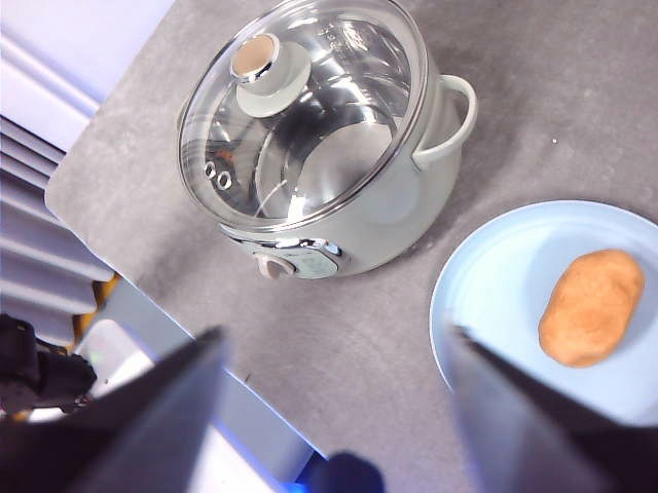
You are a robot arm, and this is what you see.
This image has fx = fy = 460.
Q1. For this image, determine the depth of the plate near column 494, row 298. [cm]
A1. 39.9

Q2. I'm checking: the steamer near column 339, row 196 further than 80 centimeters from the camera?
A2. no

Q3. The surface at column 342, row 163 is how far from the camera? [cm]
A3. 50.7

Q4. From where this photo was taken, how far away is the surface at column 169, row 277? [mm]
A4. 578

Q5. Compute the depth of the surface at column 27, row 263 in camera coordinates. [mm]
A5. 1326

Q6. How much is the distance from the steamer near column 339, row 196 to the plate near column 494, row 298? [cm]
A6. 16.5

